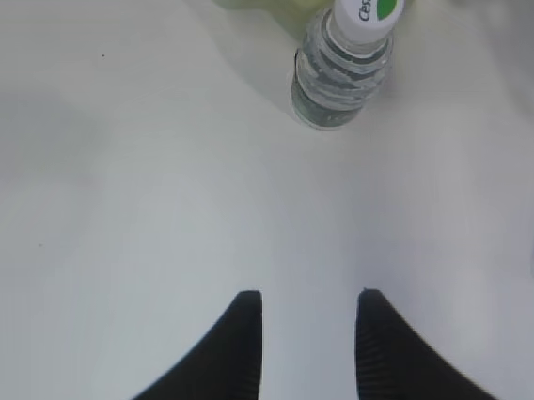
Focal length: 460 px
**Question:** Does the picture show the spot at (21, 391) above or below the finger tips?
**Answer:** below

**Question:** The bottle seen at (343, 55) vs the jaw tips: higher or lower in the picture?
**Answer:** higher

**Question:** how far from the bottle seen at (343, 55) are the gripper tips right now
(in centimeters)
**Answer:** 18.1

